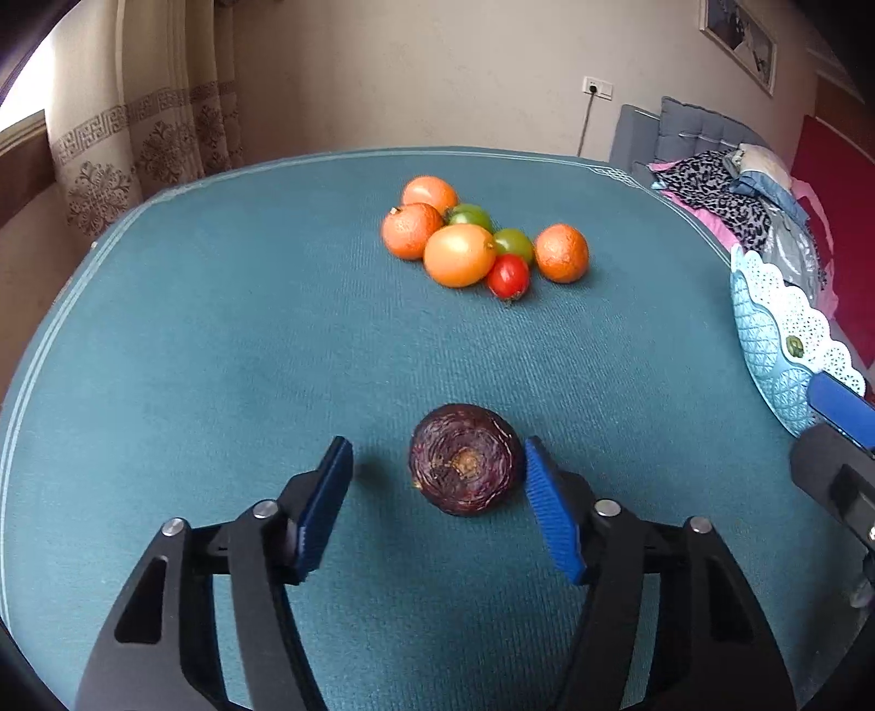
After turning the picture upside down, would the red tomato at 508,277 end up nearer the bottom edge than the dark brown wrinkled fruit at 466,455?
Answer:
yes
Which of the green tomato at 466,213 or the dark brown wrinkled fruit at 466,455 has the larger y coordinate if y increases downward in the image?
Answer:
the dark brown wrinkled fruit
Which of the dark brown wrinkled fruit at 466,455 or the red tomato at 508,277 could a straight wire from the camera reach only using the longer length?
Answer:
the red tomato
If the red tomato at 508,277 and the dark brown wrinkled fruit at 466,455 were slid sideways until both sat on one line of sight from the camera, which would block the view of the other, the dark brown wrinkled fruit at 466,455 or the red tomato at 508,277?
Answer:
the dark brown wrinkled fruit
